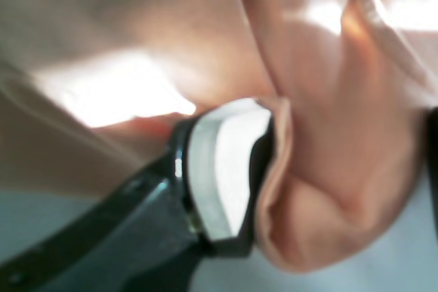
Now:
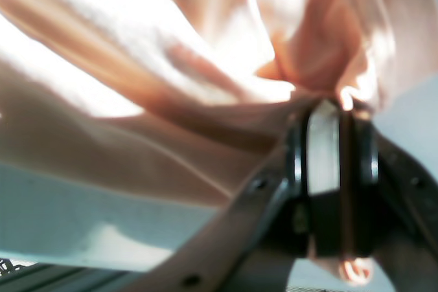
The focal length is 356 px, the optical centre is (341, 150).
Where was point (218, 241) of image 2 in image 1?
on the gripper
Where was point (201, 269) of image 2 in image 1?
on the gripper
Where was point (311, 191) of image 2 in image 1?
moved
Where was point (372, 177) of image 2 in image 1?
on the gripper
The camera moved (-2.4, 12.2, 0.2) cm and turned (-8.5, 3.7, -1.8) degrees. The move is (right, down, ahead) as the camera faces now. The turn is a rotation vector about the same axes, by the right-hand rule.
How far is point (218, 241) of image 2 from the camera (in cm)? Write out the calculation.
In image 1: it moves with the camera, so can't triangulate
Depth by eye ≈ 6.7 cm
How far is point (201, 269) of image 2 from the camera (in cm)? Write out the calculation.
In image 1: it moves with the camera, so can't triangulate
Depth by eye ≈ 6.0 cm
